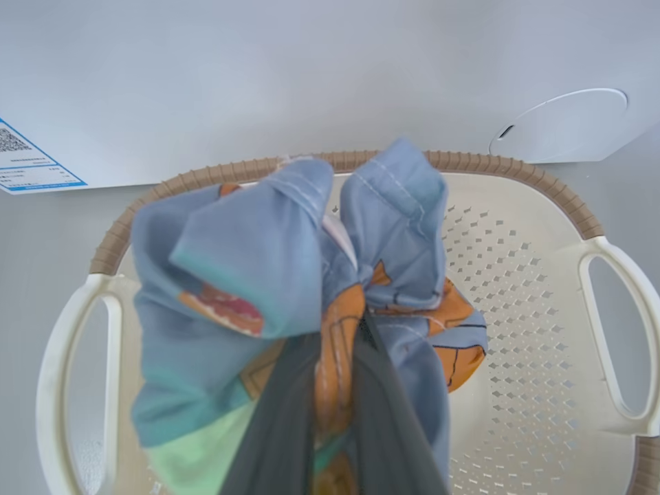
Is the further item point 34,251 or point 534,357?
point 34,251

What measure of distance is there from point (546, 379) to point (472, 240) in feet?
0.344

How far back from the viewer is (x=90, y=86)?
18.4cm

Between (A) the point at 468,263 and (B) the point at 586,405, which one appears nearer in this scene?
(B) the point at 586,405

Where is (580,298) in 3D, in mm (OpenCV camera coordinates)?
(147, 30, 191)

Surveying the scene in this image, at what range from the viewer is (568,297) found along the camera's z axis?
199 millimetres

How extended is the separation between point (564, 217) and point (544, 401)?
120 mm

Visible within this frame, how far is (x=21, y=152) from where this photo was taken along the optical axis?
22.8cm

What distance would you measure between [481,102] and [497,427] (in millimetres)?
242

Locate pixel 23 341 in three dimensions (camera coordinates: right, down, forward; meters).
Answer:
(-0.253, 0.078, 0.279)

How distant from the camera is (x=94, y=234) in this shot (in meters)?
0.304

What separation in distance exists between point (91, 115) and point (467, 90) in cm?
24.5

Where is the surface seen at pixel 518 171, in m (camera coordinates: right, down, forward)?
(0.110, -0.044, 0.193)

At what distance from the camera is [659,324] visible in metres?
0.153

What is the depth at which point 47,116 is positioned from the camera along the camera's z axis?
200 mm

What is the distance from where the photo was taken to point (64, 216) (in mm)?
306

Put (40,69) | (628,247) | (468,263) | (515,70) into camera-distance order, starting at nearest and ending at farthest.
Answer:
(40,69) → (515,70) → (468,263) → (628,247)

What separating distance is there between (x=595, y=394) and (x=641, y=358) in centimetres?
19.9

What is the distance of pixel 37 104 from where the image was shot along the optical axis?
7.46 inches

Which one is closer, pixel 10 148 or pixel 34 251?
pixel 10 148

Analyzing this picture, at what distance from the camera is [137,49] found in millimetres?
166

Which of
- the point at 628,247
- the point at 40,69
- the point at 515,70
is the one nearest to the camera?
the point at 40,69

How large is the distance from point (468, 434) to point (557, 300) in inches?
5.22
